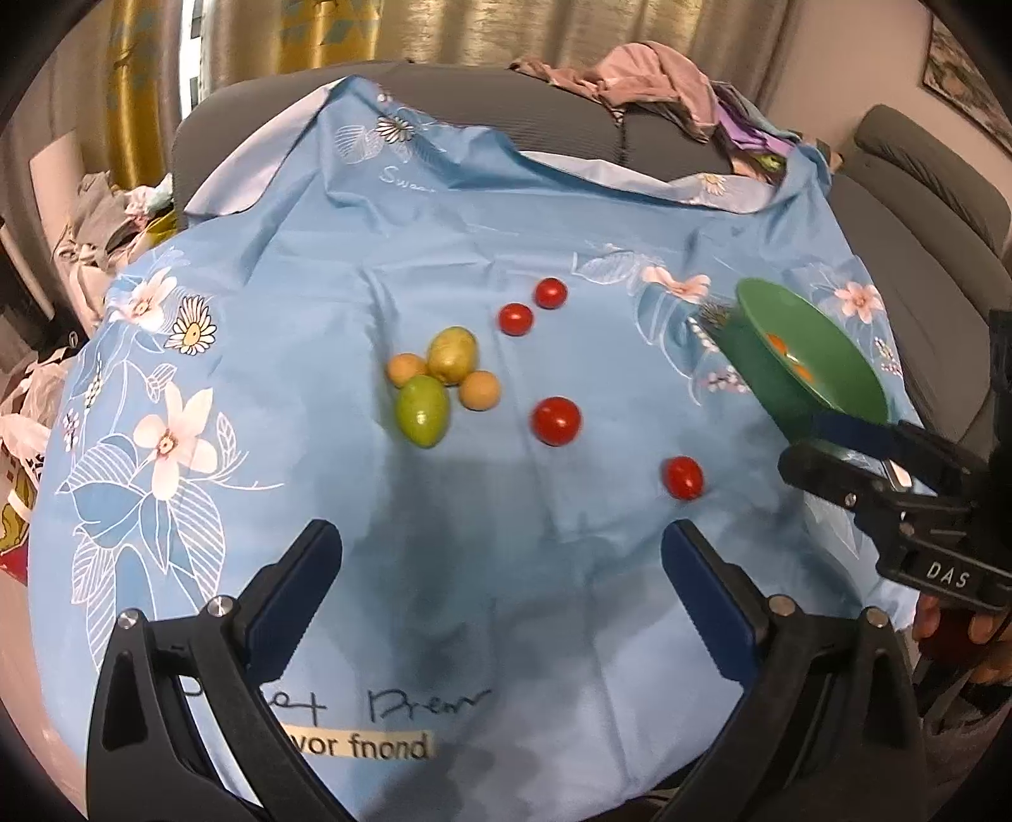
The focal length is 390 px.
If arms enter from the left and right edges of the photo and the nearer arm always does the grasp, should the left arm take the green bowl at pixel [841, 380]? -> No.
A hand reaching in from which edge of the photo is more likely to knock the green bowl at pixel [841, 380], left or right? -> Right.
